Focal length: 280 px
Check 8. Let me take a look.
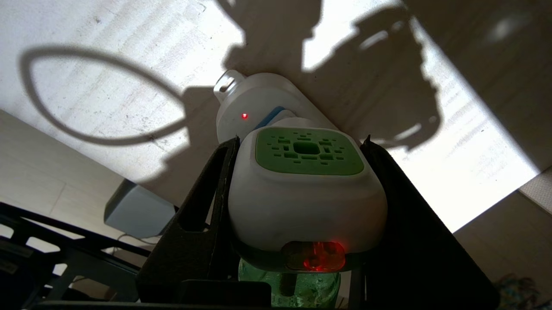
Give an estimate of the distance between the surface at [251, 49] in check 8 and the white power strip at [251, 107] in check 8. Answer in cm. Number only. 3.8
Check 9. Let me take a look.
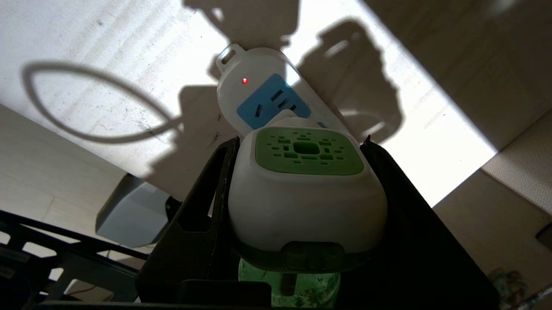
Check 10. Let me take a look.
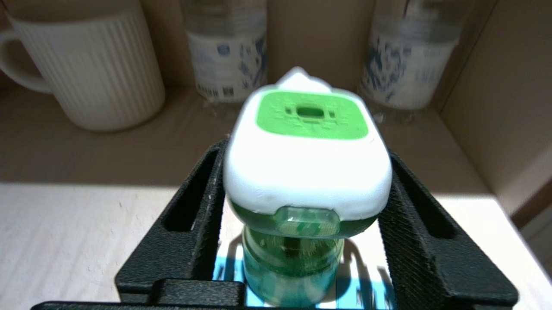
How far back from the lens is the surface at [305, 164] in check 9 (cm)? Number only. 8.7
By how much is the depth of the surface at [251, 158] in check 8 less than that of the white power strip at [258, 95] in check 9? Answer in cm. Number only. 7.8
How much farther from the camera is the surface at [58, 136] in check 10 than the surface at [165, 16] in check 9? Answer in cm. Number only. 6.6
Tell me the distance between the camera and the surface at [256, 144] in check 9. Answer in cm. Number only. 9.4
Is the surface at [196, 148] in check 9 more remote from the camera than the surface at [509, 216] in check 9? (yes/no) No.
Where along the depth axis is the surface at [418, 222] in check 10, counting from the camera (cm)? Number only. 7.8
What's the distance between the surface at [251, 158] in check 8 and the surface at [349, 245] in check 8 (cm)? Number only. 3.9
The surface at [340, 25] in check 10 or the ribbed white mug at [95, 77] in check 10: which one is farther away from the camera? surface at [340, 25] in check 10
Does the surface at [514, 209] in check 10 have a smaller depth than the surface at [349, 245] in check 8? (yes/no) No.
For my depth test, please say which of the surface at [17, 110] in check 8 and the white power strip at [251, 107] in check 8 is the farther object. surface at [17, 110] in check 8
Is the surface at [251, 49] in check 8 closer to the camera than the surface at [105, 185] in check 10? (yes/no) Yes.
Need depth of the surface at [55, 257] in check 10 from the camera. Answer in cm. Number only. 16.5
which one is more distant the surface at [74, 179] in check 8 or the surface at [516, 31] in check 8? surface at [74, 179] in check 8
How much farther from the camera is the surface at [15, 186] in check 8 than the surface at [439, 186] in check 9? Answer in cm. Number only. 82.7
